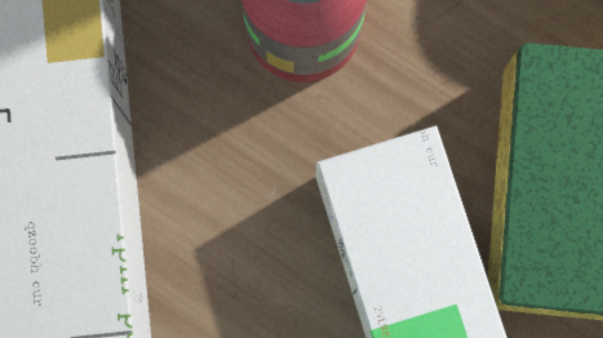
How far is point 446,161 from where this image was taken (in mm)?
492

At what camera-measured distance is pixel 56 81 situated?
0.47 metres

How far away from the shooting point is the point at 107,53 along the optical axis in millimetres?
479

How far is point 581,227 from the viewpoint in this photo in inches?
19.18

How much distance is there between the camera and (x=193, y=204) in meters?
0.53

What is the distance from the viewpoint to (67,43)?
477 mm

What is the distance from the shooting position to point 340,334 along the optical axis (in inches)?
20.53

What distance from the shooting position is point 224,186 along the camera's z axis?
20.87 inches

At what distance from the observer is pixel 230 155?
20.94 inches
